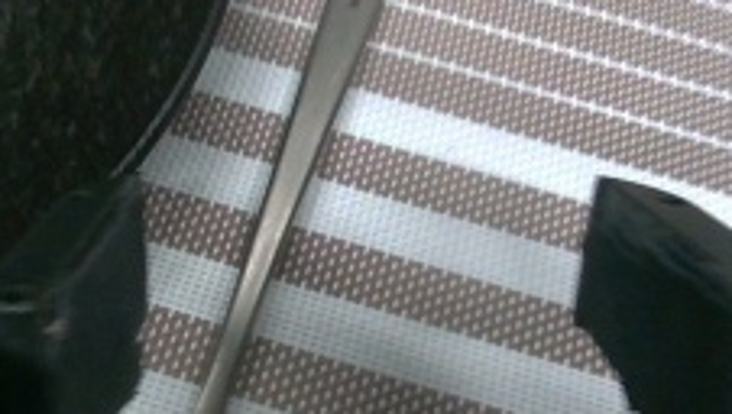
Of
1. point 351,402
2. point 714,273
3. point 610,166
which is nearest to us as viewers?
point 714,273

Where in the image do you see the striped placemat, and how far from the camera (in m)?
[513,43], 0.162 m

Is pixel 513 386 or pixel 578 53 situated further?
pixel 578 53

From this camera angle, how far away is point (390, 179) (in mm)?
144

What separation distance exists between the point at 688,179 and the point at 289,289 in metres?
0.088

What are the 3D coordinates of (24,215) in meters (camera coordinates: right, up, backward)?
(-0.052, -0.001, -0.102)

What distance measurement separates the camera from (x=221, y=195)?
0.450 ft

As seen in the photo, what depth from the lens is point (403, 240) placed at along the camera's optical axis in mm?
140

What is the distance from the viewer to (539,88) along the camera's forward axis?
15.8 centimetres

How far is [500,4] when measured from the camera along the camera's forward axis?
0.165m

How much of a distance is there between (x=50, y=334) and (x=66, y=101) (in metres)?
0.069

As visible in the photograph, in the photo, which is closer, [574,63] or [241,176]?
[241,176]

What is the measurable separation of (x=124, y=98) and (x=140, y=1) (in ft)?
0.075

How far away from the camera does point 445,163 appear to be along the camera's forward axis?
0.484 feet

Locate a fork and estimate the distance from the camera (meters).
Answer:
(296, 153), 0.141 meters

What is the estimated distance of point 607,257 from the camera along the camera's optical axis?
9.5cm

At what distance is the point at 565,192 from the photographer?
0.150 m

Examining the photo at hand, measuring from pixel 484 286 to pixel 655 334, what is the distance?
55 mm

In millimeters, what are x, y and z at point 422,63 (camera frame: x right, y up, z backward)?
(12, 32, -156)
